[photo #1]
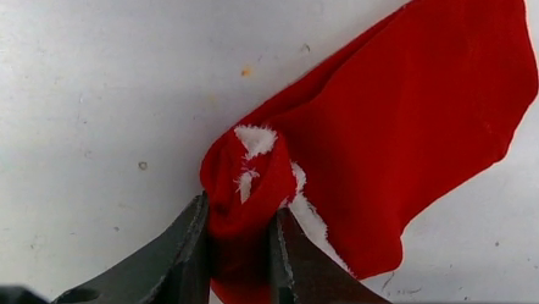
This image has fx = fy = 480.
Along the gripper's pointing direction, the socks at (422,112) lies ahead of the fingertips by 4.2 cm.
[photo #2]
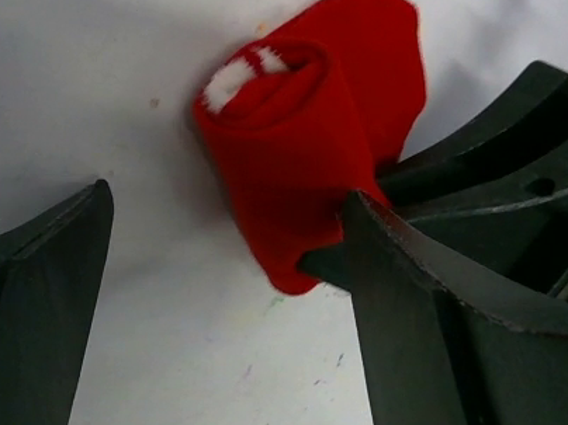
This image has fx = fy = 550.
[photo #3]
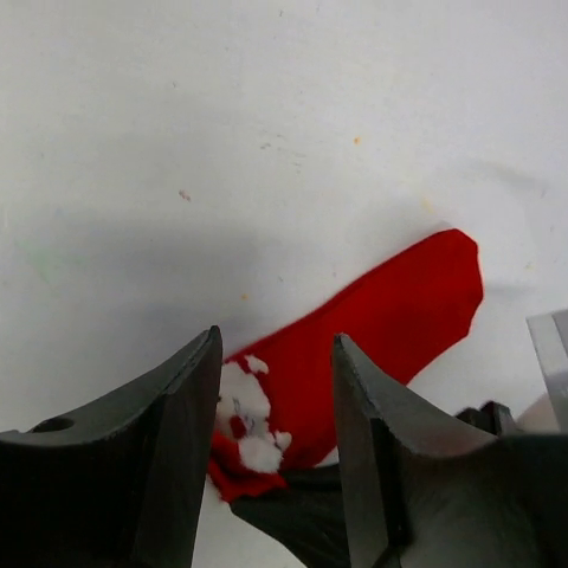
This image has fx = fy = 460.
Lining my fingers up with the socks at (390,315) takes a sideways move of 6.3 cm to the right.
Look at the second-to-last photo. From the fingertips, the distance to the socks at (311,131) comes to 3.1 cm.
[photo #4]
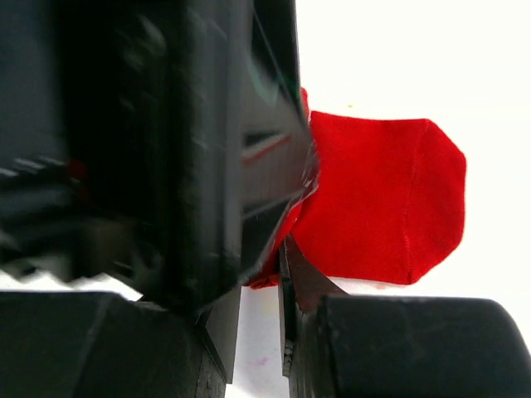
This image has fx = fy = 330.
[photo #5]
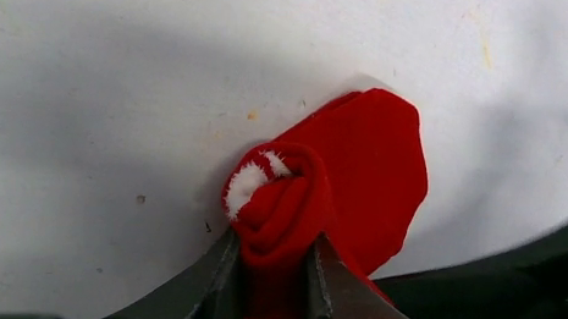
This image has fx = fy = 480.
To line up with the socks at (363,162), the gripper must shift right.
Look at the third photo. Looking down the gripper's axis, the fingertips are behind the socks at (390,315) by 8.6 cm.
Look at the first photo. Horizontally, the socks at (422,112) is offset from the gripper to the right.
